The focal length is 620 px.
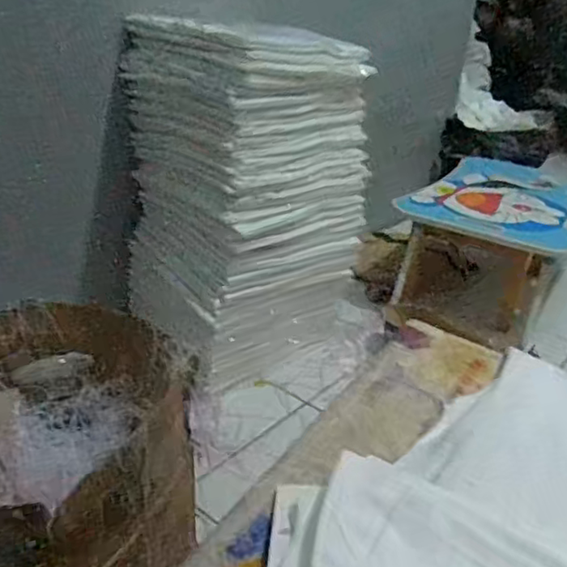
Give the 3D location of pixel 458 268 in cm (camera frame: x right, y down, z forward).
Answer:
(38.7, -3.3, 136.4)

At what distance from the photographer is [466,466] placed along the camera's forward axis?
1.514 ft

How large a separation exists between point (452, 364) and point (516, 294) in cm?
83.3

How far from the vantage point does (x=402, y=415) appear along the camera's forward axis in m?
0.528

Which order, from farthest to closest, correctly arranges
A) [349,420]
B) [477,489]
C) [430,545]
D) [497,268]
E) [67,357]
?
[497,268] > [67,357] > [349,420] > [477,489] > [430,545]

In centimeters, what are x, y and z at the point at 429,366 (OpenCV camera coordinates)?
(13.8, 7.8, 58.2)

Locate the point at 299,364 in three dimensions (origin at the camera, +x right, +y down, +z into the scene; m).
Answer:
(0.031, 0.157, 1.189)

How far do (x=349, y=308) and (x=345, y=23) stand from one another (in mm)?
983

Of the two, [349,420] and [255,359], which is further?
[255,359]

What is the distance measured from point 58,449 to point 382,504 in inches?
15.47

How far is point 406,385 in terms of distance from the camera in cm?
55.9

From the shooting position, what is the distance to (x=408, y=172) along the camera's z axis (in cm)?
210.5

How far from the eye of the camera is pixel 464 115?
2430mm

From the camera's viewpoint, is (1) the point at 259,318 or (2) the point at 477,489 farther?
(1) the point at 259,318

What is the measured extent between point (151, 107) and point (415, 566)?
2.731 feet

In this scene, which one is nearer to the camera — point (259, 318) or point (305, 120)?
point (305, 120)

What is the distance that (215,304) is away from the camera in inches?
39.57

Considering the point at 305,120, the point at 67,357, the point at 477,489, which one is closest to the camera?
the point at 477,489

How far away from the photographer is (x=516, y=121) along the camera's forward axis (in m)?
2.502

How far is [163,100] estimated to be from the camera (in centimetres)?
99.1

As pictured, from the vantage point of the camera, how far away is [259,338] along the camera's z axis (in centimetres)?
114.5

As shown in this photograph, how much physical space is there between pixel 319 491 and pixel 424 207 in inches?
41.34

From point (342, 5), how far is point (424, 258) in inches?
37.34
